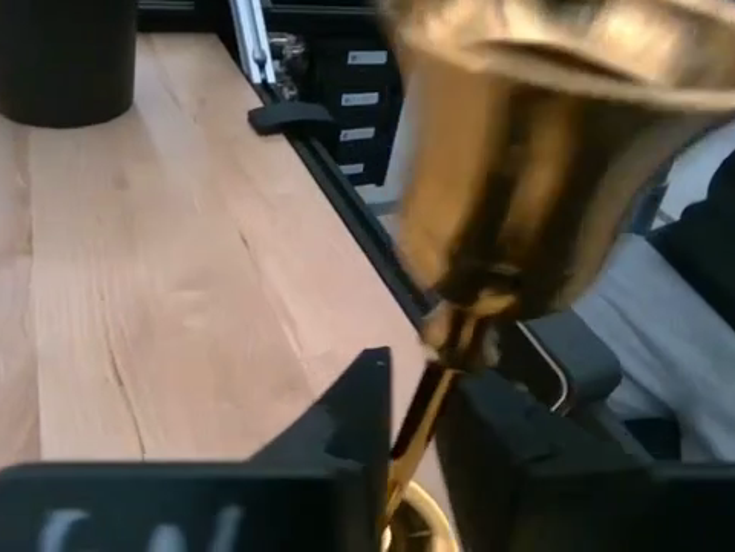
(1) I want to know how far point [346, 308] is from the camera. Measure in cm. Use a full sentence.
Solution: The z-distance from the camera to point [346, 308] is 22.9 cm.
(2) I want to know how far point [54, 124] is from point [305, 302]. Measure in cm. Use a full sentence.
Solution: Point [54, 124] and point [305, 302] sit about 20.2 cm from each other.
(3) Tell me the distance from the viewpoint to point [368, 137]. Measure in cm. Use a full sentence.
Solution: The range from the camera to point [368, 137] is 59.0 cm.
